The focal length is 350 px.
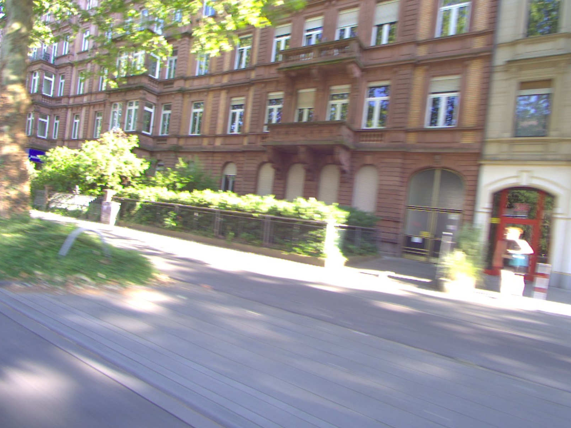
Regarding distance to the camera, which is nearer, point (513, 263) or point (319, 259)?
point (513, 263)

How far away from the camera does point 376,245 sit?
13929 millimetres

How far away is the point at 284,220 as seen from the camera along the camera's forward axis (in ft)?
39.2

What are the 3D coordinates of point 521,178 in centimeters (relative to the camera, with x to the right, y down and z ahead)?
(884, -129, 1293)

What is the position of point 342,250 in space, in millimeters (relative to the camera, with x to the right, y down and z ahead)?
(2037, 1243, 12493)

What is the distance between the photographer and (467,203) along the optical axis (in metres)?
13.9

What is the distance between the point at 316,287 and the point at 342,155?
9372 millimetres

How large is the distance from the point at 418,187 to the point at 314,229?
6.73 m

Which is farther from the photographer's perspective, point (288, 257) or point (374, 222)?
point (374, 222)

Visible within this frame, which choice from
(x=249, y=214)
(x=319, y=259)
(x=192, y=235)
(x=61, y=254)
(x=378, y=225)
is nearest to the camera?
(x=61, y=254)

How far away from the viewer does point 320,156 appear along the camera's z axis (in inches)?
688

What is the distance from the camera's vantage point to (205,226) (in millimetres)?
13780

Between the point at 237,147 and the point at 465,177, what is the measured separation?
12.4 meters

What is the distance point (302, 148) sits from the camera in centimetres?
1671

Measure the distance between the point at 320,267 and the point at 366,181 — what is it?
716cm

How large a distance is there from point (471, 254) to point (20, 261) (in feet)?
34.4

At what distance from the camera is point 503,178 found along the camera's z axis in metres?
13.3

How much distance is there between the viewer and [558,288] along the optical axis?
11909 millimetres

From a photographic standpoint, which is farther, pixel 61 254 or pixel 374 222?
pixel 374 222

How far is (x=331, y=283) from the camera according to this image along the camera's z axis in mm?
8312

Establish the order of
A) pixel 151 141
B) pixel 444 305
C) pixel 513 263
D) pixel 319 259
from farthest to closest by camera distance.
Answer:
pixel 151 141
pixel 319 259
pixel 513 263
pixel 444 305

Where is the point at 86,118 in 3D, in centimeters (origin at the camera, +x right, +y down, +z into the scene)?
(-1666, -770, 3032)

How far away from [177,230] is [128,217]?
3.46 metres
